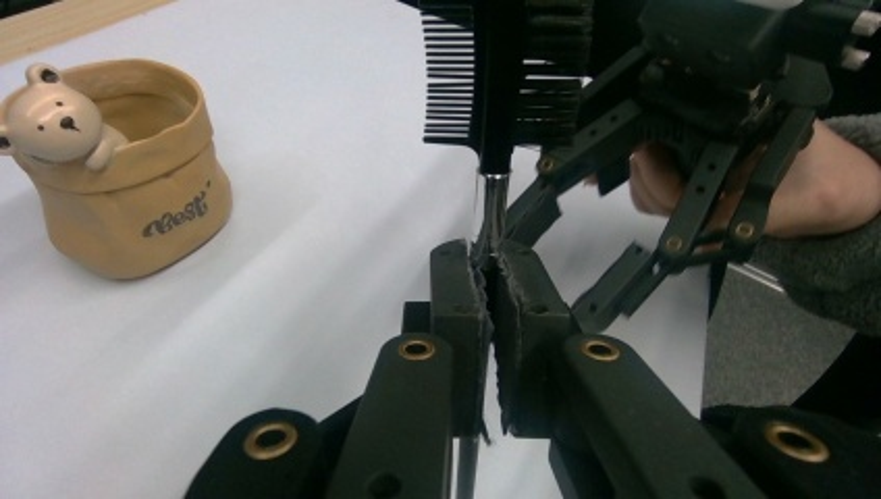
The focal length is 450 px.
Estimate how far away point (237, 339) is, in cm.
22.2
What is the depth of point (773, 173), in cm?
15.6
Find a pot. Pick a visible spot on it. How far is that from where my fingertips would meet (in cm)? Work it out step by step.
Where the fingertips would meet: pixel (481, 275), depth ≈ 11.2 cm
Pot: pixel (115, 165), depth ≈ 18.2 cm
Ahead = object depth - fingertip depth = 18.2 - 11.2 = 7.0 cm
Right of the fingertips ≈ -14.3 cm
Down from the fingertips ≈ -4.1 cm
Straight-line distance = √(ahead² + right² + down²) = √(7.0² + (-14.3)² + (-4.1)²) = 16.4 cm
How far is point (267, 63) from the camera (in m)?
0.378
